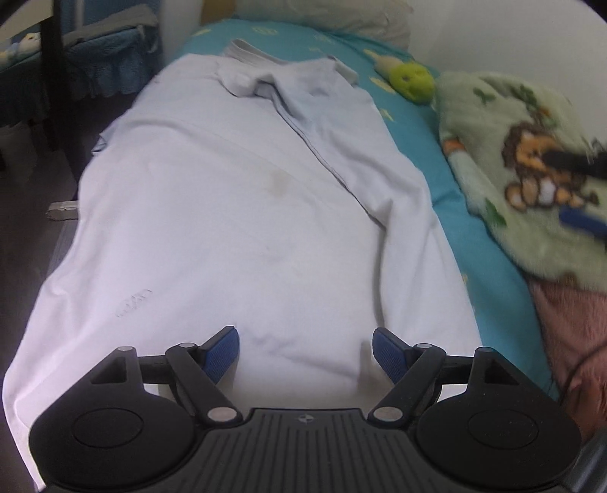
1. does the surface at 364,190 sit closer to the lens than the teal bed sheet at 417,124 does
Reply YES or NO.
YES
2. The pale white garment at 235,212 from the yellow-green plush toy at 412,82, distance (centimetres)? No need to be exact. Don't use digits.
Sixty centimetres
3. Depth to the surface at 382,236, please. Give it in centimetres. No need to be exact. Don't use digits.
Twenty-four centimetres
